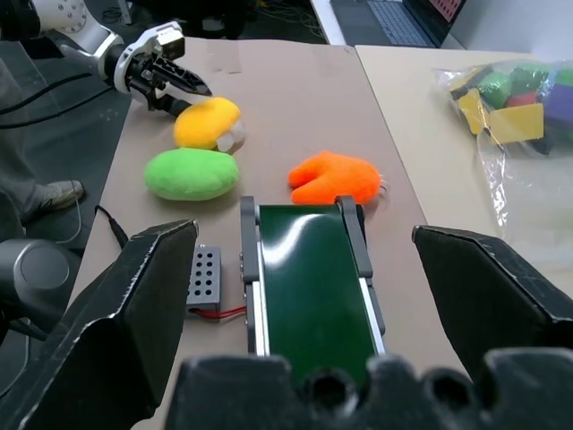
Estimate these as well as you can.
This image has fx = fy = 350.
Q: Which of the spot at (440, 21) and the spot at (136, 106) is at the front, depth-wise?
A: the spot at (136, 106)
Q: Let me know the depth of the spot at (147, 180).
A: around 391 millimeters
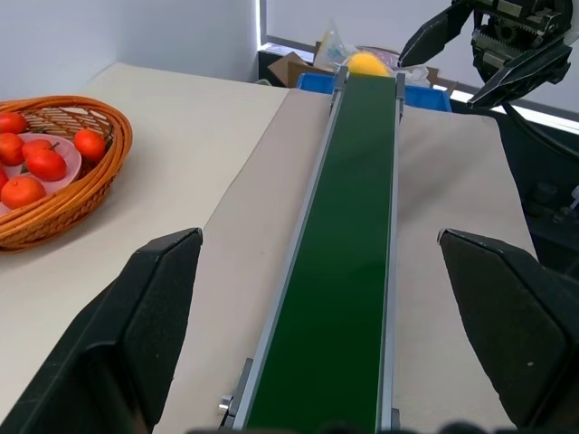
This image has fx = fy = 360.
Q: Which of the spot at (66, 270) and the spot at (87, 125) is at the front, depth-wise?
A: the spot at (66, 270)
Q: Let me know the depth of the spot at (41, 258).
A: around 378 millimeters
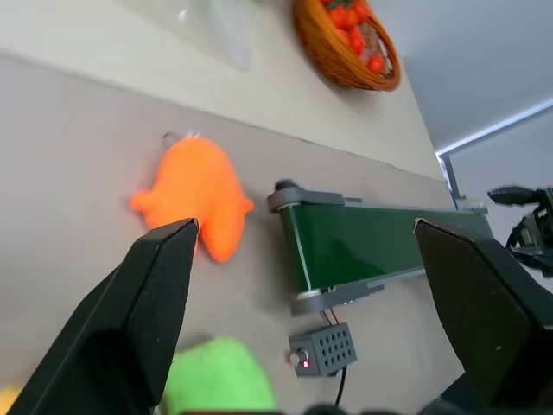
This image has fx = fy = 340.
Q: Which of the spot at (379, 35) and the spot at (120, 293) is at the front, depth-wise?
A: the spot at (120, 293)
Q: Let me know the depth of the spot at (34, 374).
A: around 55 millimeters
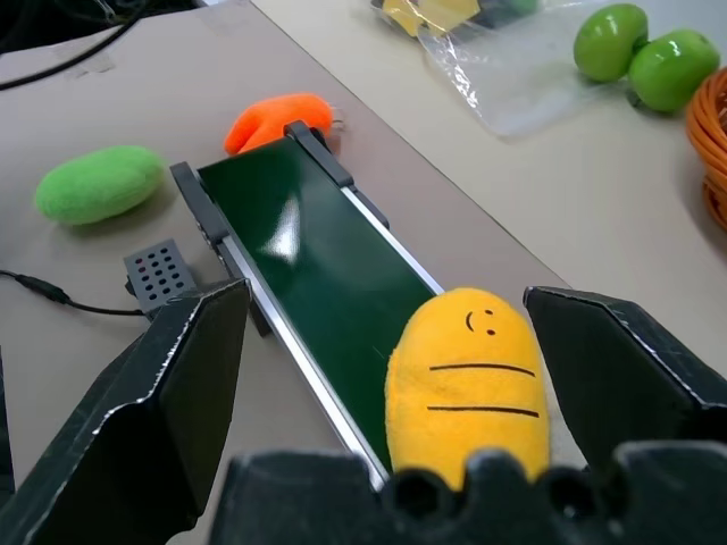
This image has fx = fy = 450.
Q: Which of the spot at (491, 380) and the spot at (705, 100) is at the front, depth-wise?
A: the spot at (491, 380)
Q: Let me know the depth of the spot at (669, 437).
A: around 61 millimeters
